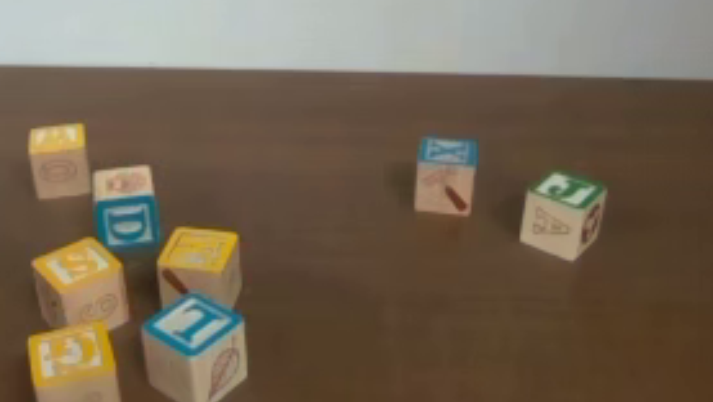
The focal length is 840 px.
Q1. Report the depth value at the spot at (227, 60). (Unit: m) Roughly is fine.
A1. 0.62 metres.

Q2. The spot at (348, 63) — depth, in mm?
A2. 625 millimetres.

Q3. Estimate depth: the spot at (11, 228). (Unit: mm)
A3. 438 millimetres.

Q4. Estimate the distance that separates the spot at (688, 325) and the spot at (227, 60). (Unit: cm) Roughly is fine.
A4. 38 centimetres.

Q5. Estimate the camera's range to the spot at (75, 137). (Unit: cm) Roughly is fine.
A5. 46 centimetres.

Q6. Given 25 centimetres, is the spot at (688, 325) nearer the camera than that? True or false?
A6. False.

